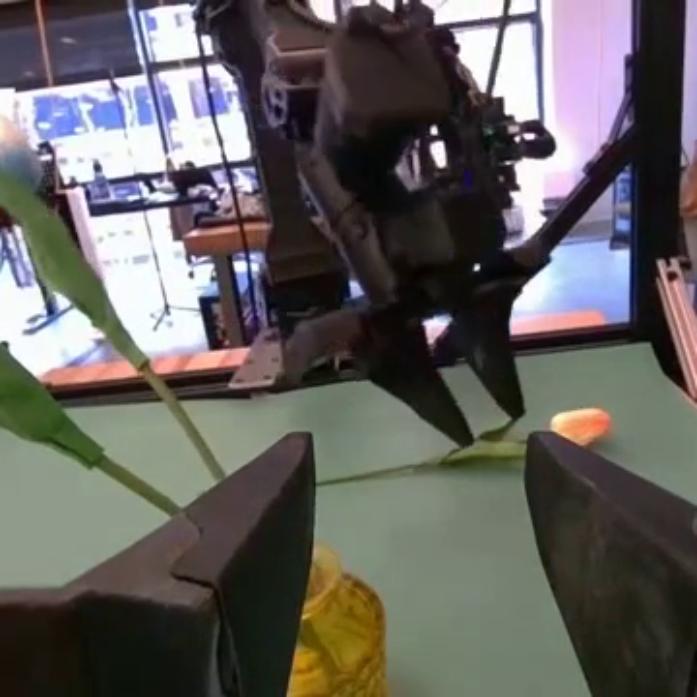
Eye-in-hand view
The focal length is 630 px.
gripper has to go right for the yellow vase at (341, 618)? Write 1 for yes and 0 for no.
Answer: 0
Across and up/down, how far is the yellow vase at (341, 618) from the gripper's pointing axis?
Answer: Go 1.9 cm left and 13.1 cm down.
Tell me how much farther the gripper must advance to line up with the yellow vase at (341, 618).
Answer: The yellow vase at (341, 618) is 10.5 cm ahead.
